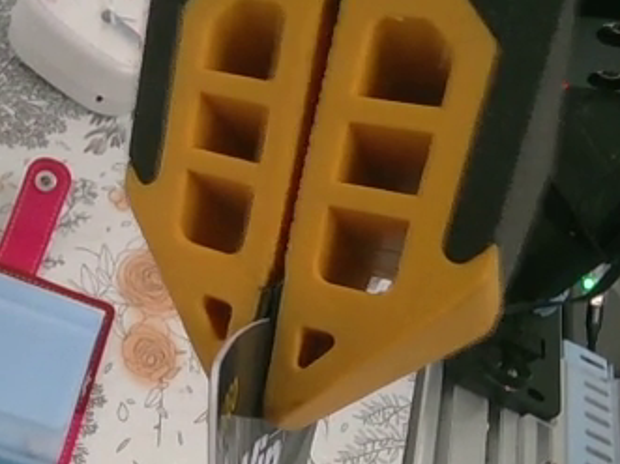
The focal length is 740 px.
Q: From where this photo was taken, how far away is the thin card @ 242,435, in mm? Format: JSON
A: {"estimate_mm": 100}
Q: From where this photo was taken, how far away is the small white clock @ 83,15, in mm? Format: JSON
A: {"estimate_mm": 406}
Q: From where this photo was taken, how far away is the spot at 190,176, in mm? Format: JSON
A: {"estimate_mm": 104}
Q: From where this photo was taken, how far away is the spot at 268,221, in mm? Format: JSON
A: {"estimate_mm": 100}
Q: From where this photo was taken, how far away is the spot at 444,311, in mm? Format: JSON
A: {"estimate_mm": 94}
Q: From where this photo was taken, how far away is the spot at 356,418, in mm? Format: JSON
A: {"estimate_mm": 370}
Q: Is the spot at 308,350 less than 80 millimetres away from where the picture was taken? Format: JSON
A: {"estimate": false}
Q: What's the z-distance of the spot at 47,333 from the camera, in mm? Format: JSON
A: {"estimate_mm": 310}
